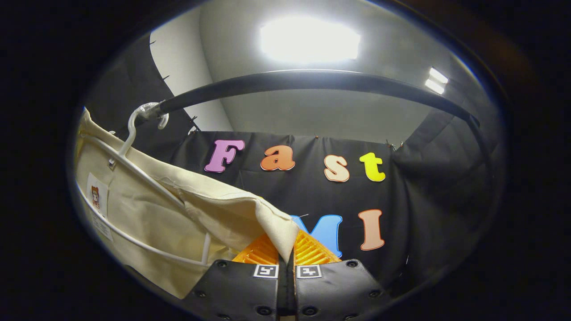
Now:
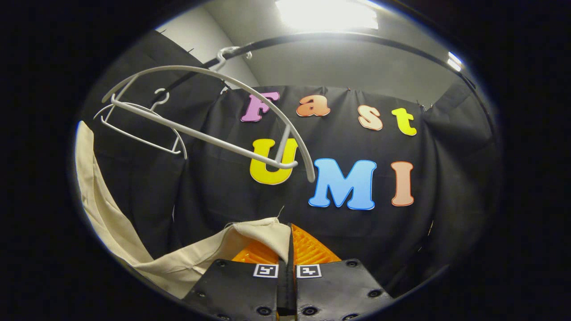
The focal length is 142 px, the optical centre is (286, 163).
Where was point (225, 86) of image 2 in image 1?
[194, 126]
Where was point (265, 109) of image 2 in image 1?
[229, 160]
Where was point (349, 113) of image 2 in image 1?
[315, 165]
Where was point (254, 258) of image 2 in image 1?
on the gripper
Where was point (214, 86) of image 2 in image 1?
[182, 125]
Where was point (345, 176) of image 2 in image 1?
[310, 232]
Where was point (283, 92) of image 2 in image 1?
[248, 140]
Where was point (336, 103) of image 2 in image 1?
[302, 154]
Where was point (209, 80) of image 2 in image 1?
[178, 118]
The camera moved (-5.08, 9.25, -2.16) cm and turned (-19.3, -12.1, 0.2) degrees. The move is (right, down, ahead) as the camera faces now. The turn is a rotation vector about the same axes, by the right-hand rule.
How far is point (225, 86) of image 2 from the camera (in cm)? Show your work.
In image 1: (194, 126)
Lens distortion: too large to triangulate
Estimated depth ≈ 114.4 cm
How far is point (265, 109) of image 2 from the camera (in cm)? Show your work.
In image 1: (229, 160)
Lens distortion: too large to triangulate
Estimated depth ≈ 95.3 cm
